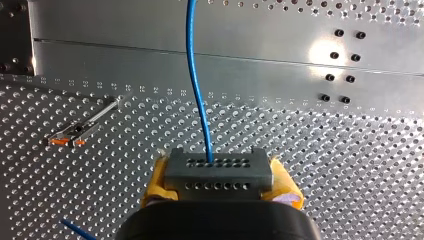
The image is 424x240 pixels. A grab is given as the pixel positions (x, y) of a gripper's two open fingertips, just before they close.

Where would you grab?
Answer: [[48, 115], [103, 149]]

